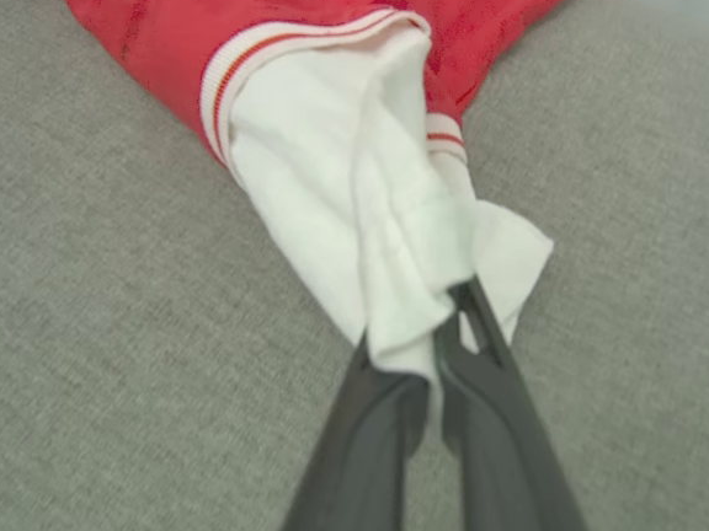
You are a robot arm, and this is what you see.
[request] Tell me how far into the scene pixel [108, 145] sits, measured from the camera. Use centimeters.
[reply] 20.4 centimeters
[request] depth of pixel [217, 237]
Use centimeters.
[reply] 18.8 centimeters
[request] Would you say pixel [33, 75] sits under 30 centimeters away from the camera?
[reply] yes
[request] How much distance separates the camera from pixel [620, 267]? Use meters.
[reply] 0.188 meters
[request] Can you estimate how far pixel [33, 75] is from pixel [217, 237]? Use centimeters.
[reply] 9.5 centimeters
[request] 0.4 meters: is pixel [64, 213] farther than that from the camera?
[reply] no
